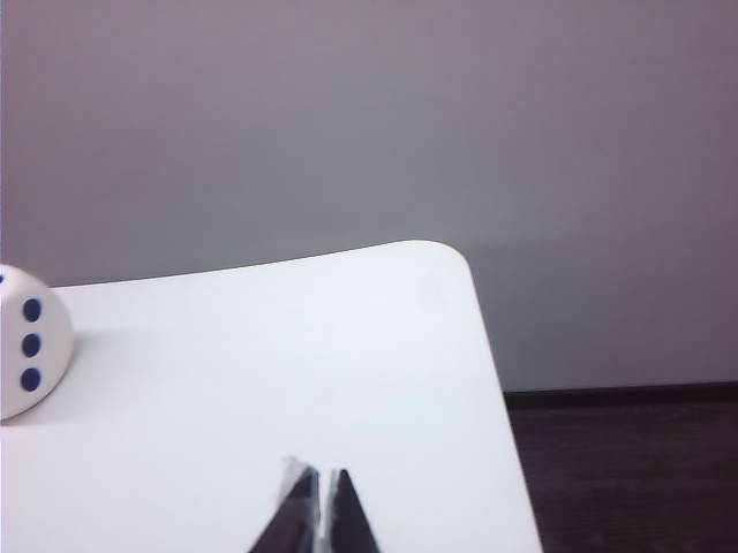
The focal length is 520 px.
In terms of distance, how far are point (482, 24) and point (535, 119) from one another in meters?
0.155

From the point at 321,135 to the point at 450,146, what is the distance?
0.634 ft

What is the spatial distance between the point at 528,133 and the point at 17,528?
28.67 inches

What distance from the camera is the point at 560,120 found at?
29.74 inches

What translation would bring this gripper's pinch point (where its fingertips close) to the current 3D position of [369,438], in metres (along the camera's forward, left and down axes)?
(0.240, -0.005, 0.067)

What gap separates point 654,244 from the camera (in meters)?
0.890

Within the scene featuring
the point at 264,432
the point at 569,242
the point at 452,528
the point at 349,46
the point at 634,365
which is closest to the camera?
the point at 452,528

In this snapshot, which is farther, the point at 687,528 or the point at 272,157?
the point at 687,528

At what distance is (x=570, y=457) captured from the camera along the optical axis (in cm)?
109.6

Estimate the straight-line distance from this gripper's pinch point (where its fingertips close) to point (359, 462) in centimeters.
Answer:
24.0

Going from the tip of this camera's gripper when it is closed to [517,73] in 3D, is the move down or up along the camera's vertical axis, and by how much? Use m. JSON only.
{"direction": "up", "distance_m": 0.311}

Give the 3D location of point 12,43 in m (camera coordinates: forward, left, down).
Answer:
(0.698, 0.486, -0.310)

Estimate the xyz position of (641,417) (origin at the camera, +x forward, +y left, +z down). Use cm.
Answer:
(115.2, -58.2, 31.3)

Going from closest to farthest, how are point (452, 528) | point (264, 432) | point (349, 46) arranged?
point (452, 528) < point (264, 432) < point (349, 46)

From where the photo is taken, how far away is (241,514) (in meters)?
0.303

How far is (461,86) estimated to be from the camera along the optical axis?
0.729 metres

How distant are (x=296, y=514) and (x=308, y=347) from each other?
1.068 ft

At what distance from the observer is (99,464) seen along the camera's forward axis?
1.106 ft

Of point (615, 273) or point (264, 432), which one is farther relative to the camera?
point (615, 273)

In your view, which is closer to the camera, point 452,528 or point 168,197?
point 452,528

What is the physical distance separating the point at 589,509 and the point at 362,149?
0.800 metres

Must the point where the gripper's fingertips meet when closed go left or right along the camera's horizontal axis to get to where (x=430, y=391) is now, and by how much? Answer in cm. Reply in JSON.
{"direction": "right", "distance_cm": 4.7}

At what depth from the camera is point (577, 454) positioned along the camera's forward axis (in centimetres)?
109.9

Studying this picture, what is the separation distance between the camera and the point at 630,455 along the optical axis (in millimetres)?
1087

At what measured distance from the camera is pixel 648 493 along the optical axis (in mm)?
1021

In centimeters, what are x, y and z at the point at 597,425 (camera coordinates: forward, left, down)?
(114.8, -48.4, 32.9)

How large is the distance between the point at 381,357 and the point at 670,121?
0.619 meters
